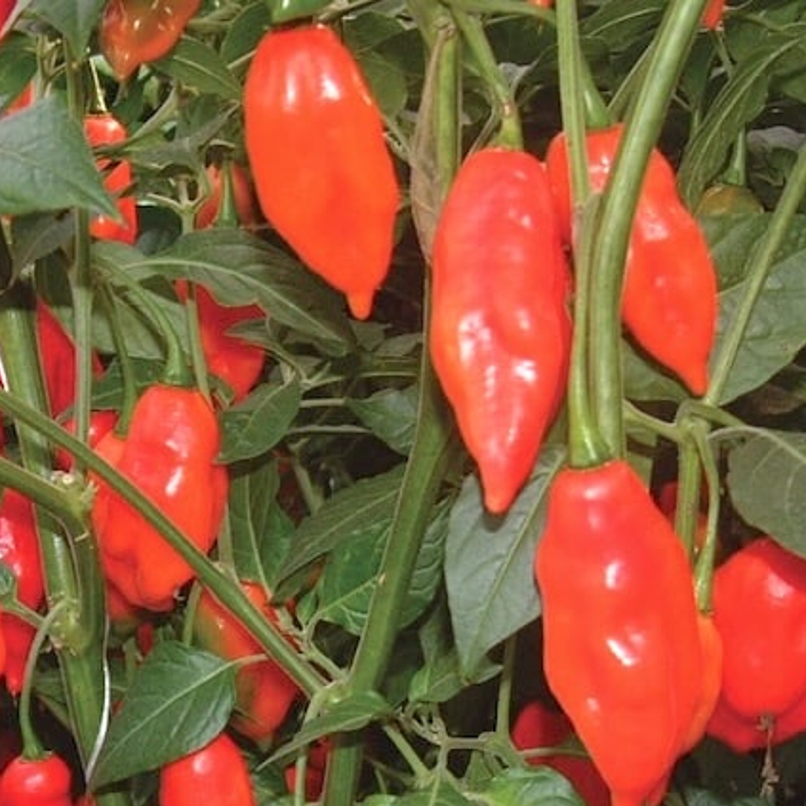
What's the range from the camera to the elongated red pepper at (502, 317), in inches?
18.0 in
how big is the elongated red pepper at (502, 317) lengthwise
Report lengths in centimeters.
6.6 cm
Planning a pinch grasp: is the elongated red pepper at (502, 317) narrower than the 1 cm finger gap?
nope
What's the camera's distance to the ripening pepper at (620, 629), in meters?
0.453 m
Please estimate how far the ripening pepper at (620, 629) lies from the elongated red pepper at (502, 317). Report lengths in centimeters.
6.1 cm
